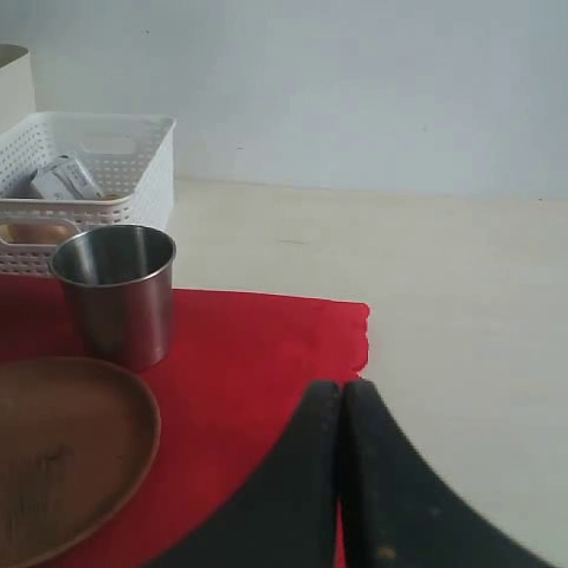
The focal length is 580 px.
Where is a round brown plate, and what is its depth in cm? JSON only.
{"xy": [62, 431], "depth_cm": 34.4}
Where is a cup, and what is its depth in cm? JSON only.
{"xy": [111, 269], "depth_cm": 41.3}
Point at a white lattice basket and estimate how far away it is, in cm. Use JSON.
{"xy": [124, 150], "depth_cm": 62.3}
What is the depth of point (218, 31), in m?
0.605
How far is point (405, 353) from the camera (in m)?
0.441
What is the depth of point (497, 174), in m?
0.675
